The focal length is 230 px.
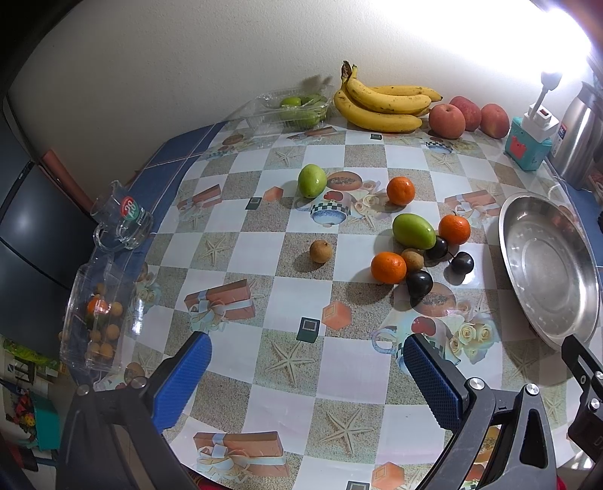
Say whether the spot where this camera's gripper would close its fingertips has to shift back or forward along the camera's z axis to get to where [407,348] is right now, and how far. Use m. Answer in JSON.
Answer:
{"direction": "back", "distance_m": 0.029}

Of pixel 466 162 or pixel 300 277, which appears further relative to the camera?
pixel 466 162

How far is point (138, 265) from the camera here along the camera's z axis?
12.86 inches

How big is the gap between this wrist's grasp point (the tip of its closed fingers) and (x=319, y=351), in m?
0.100

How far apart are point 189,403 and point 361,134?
48.7 centimetres

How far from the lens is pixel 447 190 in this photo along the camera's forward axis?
274 mm

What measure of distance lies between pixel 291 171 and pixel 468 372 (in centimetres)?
36.1

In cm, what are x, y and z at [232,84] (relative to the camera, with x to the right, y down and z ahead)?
(-18.4, -45.6, 43.2)

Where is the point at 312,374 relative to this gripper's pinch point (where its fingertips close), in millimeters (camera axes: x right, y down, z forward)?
(7, 71, 77)

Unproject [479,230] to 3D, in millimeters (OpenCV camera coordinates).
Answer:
(229, -46, 239)

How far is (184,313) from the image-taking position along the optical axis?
10.43 inches

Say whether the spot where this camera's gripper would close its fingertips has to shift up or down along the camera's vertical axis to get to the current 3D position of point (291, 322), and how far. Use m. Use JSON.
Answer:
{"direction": "down", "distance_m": 0.024}

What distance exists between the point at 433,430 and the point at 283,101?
2.044 feet

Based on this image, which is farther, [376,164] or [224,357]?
[376,164]

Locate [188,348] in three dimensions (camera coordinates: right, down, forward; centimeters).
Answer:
(-5.1, 3.6, 8.8)

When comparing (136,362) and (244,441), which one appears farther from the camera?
(136,362)

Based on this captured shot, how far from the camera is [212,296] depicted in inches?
10.59

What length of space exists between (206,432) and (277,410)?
9.1 centimetres

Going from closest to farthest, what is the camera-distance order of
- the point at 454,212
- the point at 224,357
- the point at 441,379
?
the point at 441,379, the point at 224,357, the point at 454,212

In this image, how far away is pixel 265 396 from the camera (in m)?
0.204

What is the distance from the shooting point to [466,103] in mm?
296

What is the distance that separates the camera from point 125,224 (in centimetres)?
31.6

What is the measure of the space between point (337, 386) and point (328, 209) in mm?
214

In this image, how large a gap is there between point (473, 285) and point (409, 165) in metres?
0.202

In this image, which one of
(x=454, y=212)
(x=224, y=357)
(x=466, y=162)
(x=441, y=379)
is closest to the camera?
(x=441, y=379)

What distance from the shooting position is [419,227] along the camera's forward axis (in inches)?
8.51

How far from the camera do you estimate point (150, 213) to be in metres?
0.390
